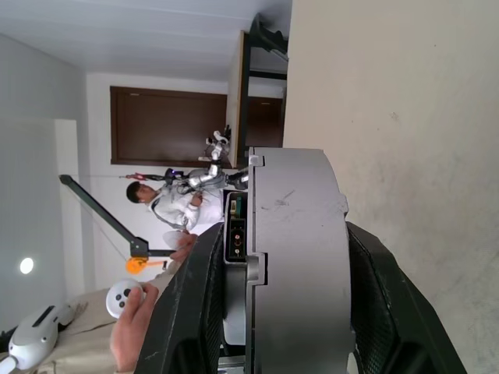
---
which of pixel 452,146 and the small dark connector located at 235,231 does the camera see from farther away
Pixel 452,146.
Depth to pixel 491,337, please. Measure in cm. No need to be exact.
16 cm.
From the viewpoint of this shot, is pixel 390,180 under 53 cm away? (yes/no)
Yes.
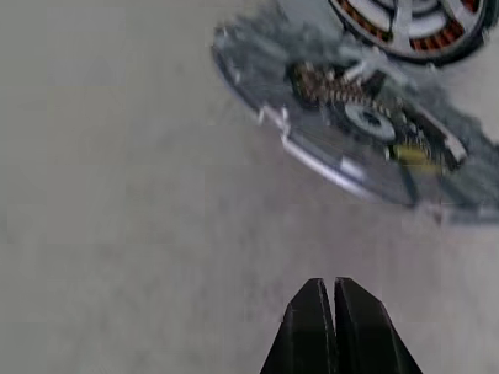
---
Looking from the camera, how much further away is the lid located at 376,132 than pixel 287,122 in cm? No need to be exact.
2 cm.
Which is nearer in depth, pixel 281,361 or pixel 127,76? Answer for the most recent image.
Pixel 281,361.
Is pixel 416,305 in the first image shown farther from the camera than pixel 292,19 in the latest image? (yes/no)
No.
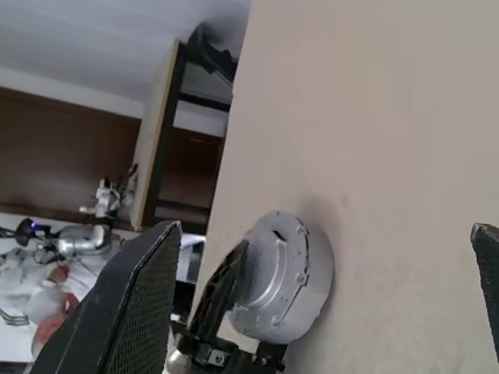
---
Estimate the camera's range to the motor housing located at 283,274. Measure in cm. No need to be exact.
31 cm.
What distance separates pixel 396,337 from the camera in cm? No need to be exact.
24 cm.
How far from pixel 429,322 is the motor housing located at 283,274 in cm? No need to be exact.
11 cm.
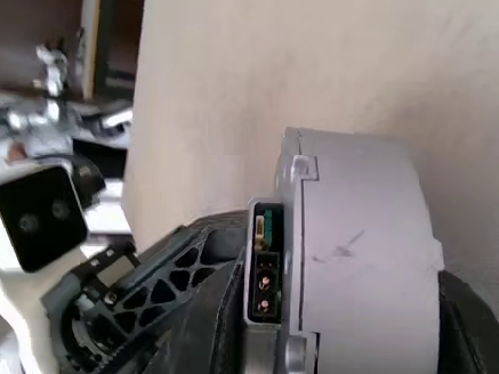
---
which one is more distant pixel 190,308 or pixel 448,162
Pixel 448,162.
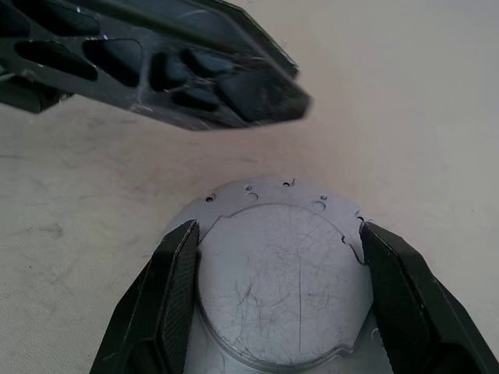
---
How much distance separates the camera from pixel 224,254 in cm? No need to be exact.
10 cm.
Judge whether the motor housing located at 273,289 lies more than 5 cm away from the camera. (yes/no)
Yes.
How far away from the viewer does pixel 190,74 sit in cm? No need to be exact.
8 cm.
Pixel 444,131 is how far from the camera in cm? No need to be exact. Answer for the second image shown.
16 cm.
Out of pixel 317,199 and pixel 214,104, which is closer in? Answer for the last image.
Pixel 214,104.
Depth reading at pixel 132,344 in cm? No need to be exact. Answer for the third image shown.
7 cm.
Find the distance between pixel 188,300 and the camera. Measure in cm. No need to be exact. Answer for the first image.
7 cm.
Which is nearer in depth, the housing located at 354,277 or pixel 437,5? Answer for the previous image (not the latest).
The housing located at 354,277.
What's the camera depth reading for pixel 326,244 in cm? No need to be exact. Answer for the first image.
7 cm.
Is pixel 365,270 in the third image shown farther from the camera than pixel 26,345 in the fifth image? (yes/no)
Yes.
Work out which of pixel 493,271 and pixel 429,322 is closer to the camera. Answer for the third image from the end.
Pixel 493,271.
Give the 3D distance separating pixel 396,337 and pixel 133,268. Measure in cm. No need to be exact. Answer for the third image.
19 cm.
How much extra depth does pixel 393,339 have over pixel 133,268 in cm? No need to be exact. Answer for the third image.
16 cm.
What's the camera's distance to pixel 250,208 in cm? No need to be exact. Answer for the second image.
17 cm.
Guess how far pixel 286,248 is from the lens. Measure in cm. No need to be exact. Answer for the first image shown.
7 cm.
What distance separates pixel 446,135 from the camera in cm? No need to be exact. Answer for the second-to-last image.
14 cm.
